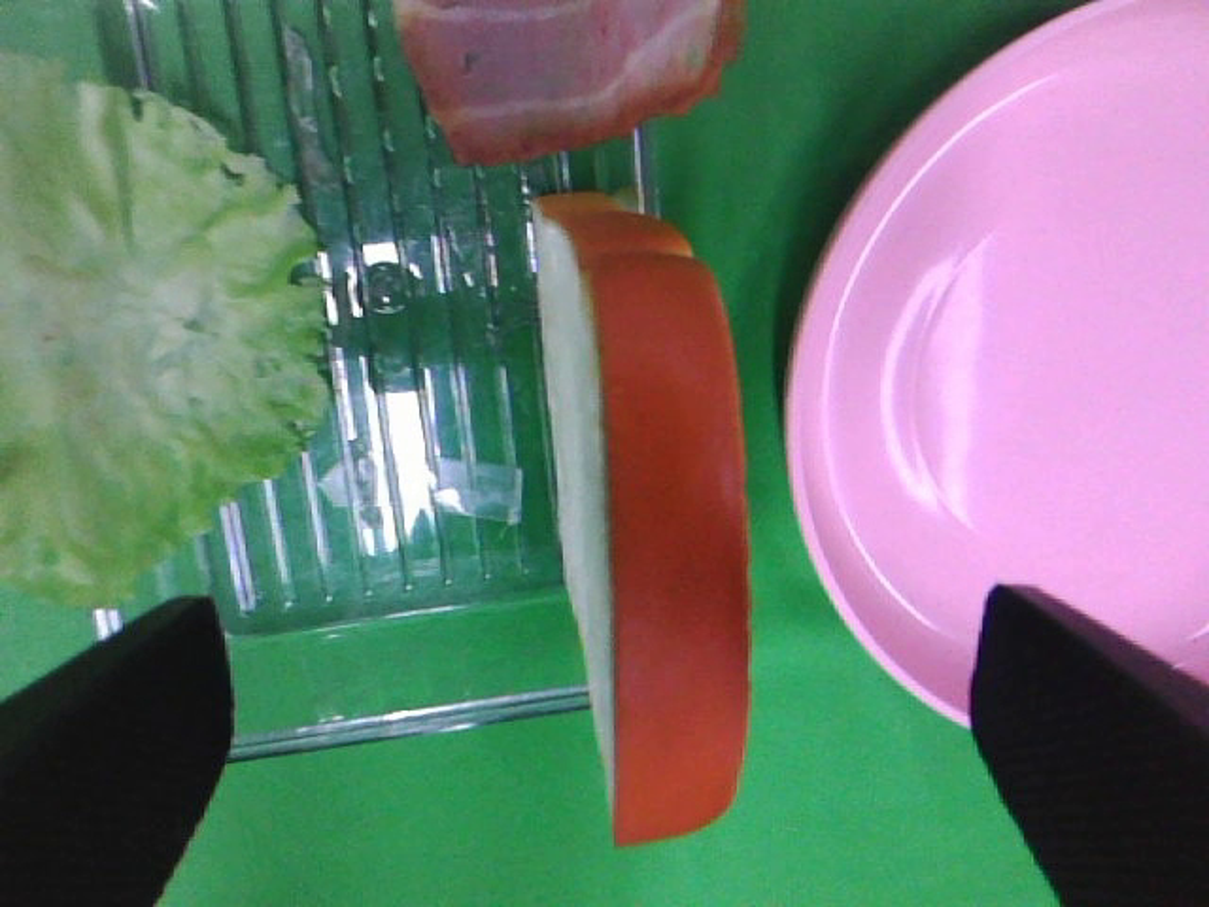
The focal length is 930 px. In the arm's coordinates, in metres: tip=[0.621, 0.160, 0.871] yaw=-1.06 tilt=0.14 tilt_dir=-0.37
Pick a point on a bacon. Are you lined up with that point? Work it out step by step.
Bacon: pixel (522, 80)
Where the gripper would land: (597, 646)
Offset right in the image: about -0.004 m
Offset up in the image: about 0.079 m
Image right, in the arm's axes = (cos(yaw), sin(yaw)) = (cos(-1.06), sin(-1.06)) = (0.489, -0.872)
Image up, in the arm's axes = (-sin(yaw), cos(yaw)) = (0.872, 0.489)
Move = offset right * image right + offset up * image up = -0.004 * (0.489, -0.872) + 0.079 * (0.872, 0.489) = (0.067, 0.042) m
Target = tip + move = (0.621, 0.160) + (0.067, 0.042) = (0.688, 0.202) m
Distance to move = sqrt(0.067^2 + 0.042^2) = 0.079 m
Lined up (within 0.02 m)? 0.079 >= 0.02, so no
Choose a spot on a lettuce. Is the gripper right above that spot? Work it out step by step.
Lettuce: pixel (161, 341)
Where the gripper would land: (597, 646)
Offset right in the image: about -0.092 m
Offset up in the image: about 0.015 m
Image right, in the arm's axes = (cos(yaw), sin(yaw)) = (cos(-1.06), sin(-1.06)) = (0.489, -0.872)
Image up, in the arm's axes = (-sin(yaw), cos(yaw)) = (0.872, 0.489)
Move = offset right * image right + offset up * image up = -0.092 * (0.489, -0.872) + 0.015 * (0.872, 0.489) = (-0.032, 0.088) m
Target = tip + move = (0.621, 0.160) + (-0.032, 0.088) = (0.589, 0.248) m
Distance to move = sqrt((-0.032)^2 + 0.088^2) = 0.094 m
Lined up (within 0.02 m)? 0.094 >= 0.02, so no
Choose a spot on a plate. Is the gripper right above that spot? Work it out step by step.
Plate: pixel (996, 397)
Where the gripper would land: (597, 646)
Offset right in the image: about 0.128 m
Offset up in the image: about -0.002 m
Image right, in the arm's axes = (cos(yaw), sin(yaw)) = (cos(-1.06), sin(-1.06)) = (0.489, -0.872)
Image up, in the arm's axes = (-sin(yaw), cos(yaw)) = (0.872, 0.489)
Move = offset right * image right + offset up * image up = 0.128 * (0.489, -0.872) + (-0.002) * (0.872, 0.489) = (0.061, -0.113) m
Target = tip + move = (0.621, 0.160) + (0.061, -0.113) = (0.682, 0.047) m
Distance to move = sqrt(0.061^2 + (-0.113)^2) = 0.128 m
Lined up (within 0.02 m)? 0.128 >= 0.02, so no
